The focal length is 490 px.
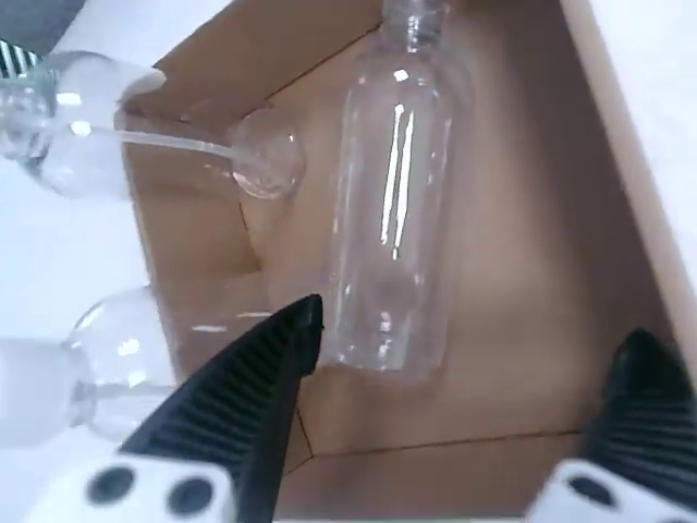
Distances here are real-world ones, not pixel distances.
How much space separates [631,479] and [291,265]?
173 mm

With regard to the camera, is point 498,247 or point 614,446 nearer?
point 614,446

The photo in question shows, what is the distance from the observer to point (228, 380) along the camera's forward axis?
0.100m

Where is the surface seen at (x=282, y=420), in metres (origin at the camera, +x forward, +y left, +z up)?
(0.109, 0.016, -0.035)

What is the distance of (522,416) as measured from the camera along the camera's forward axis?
16.5 centimetres

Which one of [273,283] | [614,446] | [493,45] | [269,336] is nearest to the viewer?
[614,446]

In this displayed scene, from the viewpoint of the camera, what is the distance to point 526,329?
164 mm

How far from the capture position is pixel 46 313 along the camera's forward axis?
360 millimetres

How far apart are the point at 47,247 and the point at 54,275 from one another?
0.023m

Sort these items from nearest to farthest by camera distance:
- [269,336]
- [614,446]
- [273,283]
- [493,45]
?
[614,446] → [269,336] → [493,45] → [273,283]

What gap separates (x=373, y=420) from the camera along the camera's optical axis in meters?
0.197

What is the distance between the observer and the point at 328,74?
0.692 ft

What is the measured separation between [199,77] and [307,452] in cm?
16.4

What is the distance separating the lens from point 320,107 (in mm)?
215

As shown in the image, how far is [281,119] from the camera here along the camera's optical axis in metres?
0.226

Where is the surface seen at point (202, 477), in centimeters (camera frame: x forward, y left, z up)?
(7.5, 2.4, -3.3)

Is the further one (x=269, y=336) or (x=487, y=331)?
(x=487, y=331)

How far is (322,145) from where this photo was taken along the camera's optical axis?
216 mm

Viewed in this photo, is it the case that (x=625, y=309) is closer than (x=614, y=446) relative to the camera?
No

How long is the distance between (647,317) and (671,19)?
0.281 feet

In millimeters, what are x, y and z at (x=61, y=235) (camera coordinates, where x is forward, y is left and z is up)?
(351, 210, 18)

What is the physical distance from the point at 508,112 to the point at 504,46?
2.2 cm

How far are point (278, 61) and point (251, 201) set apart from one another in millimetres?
67
